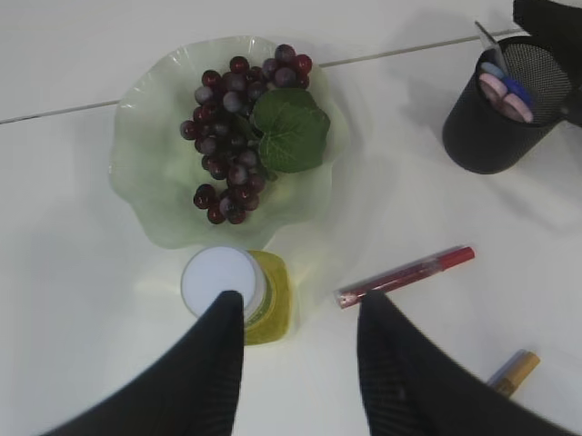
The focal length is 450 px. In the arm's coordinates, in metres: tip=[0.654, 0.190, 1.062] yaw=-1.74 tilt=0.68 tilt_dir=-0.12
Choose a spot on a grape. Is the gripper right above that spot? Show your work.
Grape: at (284, 52)
Where the gripper would land: (307, 339)
Error right in the picture ≈ -0.019 m
Error up in the picture ≈ 0.244 m
Picture right, in the arm's axes = (cos(yaw), sin(yaw)) = (cos(-1.74), sin(-1.74)) = (-0.168, -0.986)
Picture up, in the arm's axes = (-sin(yaw), cos(yaw)) = (0.986, -0.168)
Move = error right × picture right + error up × picture up = -0.019 × (-0.168, -0.986) + 0.244 × (0.986, -0.168) = (0.244, -0.022) m
Goal = tip + move = (0.654, 0.190) + (0.244, -0.022) = (0.898, 0.168) m
Distance to move = √(0.244² + (-0.022)²) = 0.245 m
Lined up (within 0.02 m)? 0.245 ≥ 0.02, so no
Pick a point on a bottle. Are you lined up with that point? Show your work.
Bottle: at (257, 274)
Where the gripper would land: (307, 339)
Error right in the picture ≈ -0.023 m
Error up in the picture ≈ 0.028 m
Picture right, in the arm's axes = (cos(yaw), sin(yaw)) = (cos(-1.74), sin(-1.74)) = (-0.168, -0.986)
Picture up, in the arm's axes = (-sin(yaw), cos(yaw)) = (0.986, -0.168)
Move = error right × picture right + error up × picture up = -0.023 × (-0.168, -0.986) + 0.028 × (0.986, -0.168) = (0.031, 0.018) m
Goal = tip + move = (0.654, 0.190) + (0.031, 0.018) = (0.685, 0.208) m
Distance to move = √(0.031² + 0.018²) = 0.036 m
Lined up (within 0.02 m)? 0.036 ≥ 0.02, so no
